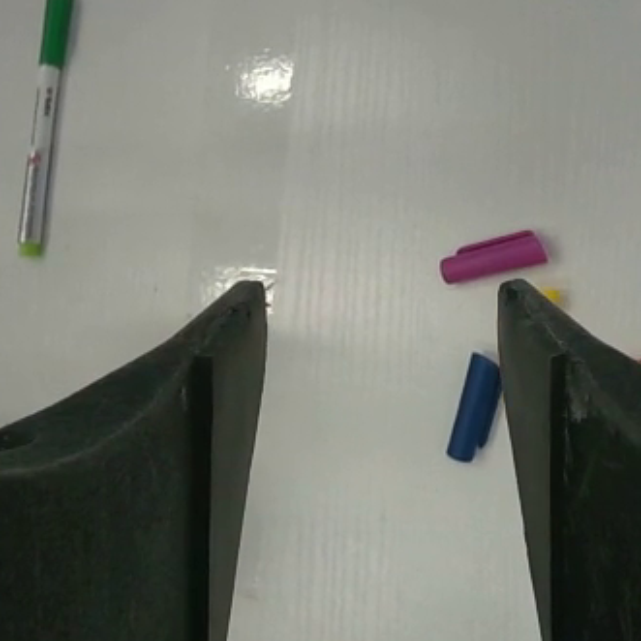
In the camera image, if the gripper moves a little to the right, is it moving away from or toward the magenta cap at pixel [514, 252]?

toward

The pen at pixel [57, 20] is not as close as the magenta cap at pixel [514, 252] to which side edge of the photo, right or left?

right

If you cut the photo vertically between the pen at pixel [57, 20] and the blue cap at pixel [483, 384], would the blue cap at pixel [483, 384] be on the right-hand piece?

yes

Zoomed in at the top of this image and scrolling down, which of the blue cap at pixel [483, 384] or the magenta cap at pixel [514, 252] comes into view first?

the magenta cap

